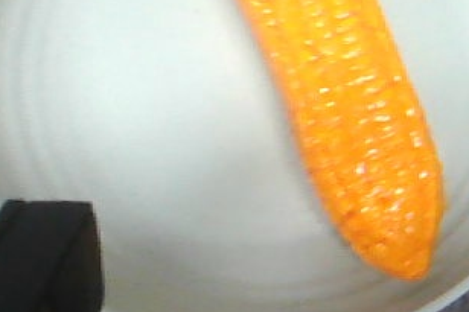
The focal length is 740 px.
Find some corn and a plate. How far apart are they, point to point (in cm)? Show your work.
Corn: at (332, 72), depth ≈ 22.0 cm
Plate: at (66, 66), depth ≈ 24.8 cm
Offset across the image ≈ 8.8 cm
Depth offset = 24.8 - 22.0 = 2.8 cm
Distance = sqrt(offset across the image^2 + depth offset^2) = sqrt(8.8^2 + 2.8^2) = 9.2 cm
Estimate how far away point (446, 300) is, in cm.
21.1
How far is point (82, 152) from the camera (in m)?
0.237
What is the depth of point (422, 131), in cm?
22.0
